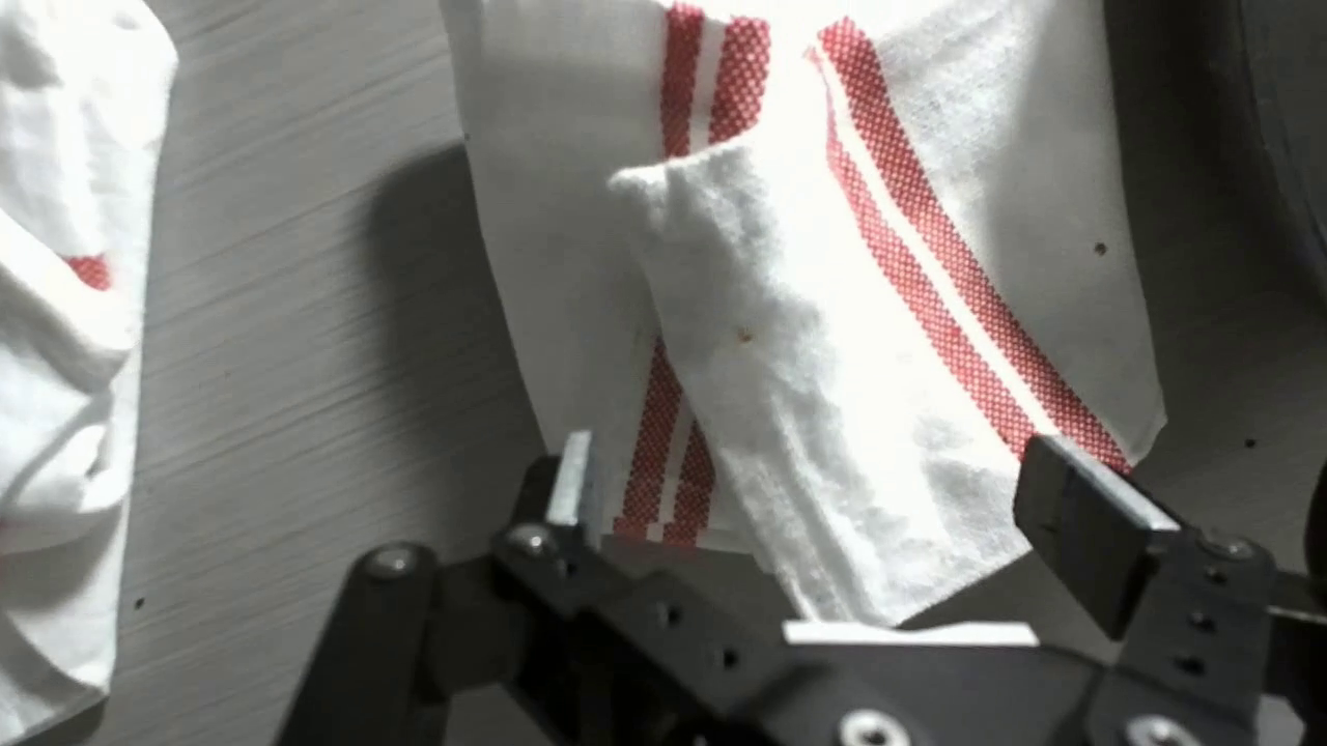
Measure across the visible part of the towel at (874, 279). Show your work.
Real size: about 17.0 cm
Endpoints: (512, 336), (1129, 240)
Apparent size = sqrt((1129 - 512)^2 + (336 - 240)^2) = 624 px
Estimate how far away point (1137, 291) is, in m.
0.20
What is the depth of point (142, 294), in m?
0.22
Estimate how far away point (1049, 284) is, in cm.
20.0
